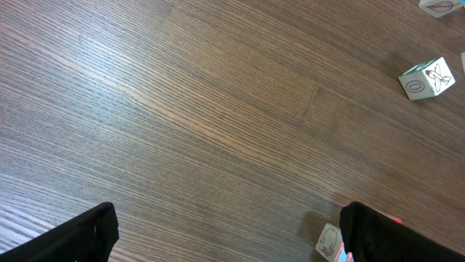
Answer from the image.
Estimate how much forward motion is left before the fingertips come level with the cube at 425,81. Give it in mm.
167 millimetres in the pointing direction.
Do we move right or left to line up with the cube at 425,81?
The answer is right.
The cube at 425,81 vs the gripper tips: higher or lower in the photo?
The cube at 425,81 is higher in the photo.
